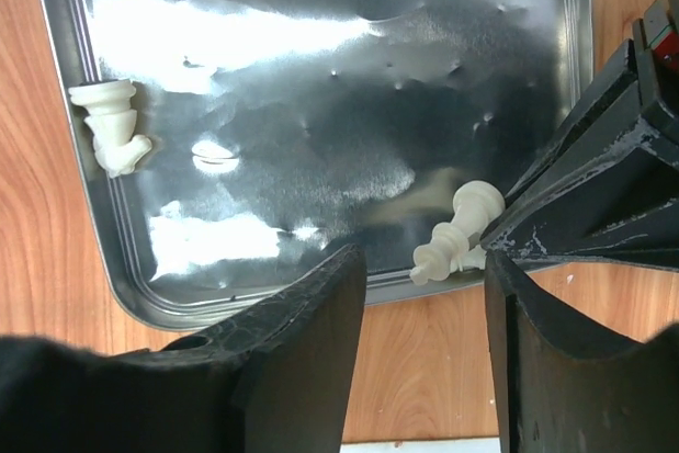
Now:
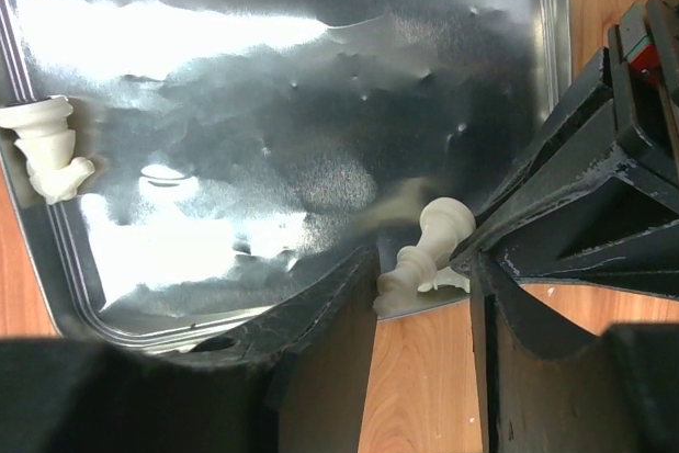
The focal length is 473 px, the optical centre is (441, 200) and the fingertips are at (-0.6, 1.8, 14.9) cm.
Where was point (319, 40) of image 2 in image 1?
[358, 32]
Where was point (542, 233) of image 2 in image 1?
[569, 209]
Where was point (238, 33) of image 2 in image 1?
[285, 25]
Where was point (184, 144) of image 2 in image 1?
[232, 126]
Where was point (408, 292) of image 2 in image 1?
[442, 266]
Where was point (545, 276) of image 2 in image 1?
[571, 254]
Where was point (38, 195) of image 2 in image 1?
[102, 169]
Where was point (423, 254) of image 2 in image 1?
[457, 231]
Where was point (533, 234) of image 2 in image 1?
[561, 210]
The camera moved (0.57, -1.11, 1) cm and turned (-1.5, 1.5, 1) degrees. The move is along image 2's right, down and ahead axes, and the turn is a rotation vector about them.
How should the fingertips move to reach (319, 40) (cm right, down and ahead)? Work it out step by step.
Same point in image 1: (358, 32)
Lens distortion: small
With the camera's turn undone = (358, 32) rotated by (1.5, -1.5, -1) degrees = (341, 19)
Parallax in x = 341 − 319 = 22 px
Pixels from centre = 341 − 441 = -100 px
Depth = (focal length × move right − pixels from centre × move ahead) / parallax = (473 × 0.57 − (-100) × 1) / 22 = (269.61 − (-100)) / 22 = 369.61 / 22 = 16.8 cm
Right of the camera = (x − centre x) × depth / focal length = (319 − 441) × 16.8 / 473 = -4.3 cm
Down from the camera = (y − centre y) × depth / focal length = (40 − 200) × 16.8 / 473 = -5.7 cm
Offset = (right, down, depth) − fingertips = (-4.3, -5.7, 16.8) − (-0.6, 1.8, 14.9) = (-3.7, -7.5, 1.9) cm
Would closing now pinch that exact spot? no
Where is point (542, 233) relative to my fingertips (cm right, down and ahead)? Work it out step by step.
Same point in image 1: (569, 209)
Lens distortion: small
With the camera's turn undone = (569, 209) rotated by (1.5, -1.5, -1) degrees = (556, 194)
Parallax in y = 194 − 233 = -39 px
Pixels from centre = 194 − 200 = -6 px
Depth = (focal length × move down − pixels from centre × move ahead) / parallax = (473 × (-1.11) − (-6) × 1) / (-39) = (-525.03 − (-6)) / (-39) = -519.03 / (-39) = 13.3 cm
Right of the camera = (x − centre x) × depth / focal length = (542 − 441) × 13.3 / 473 = 2.8 cm
Down from the camera = (y − centre y) × depth / focal length = (233 − 200) × 13.3 / 473 = 0.9 cm
Offset = (right, down, depth) − fingertips = (2.8, 0.9, 13.3) − (-0.6, 1.8, 14.9) = (3.4, -0.9, -1.6) cm
Would closing now pinch that exact spot? maybe
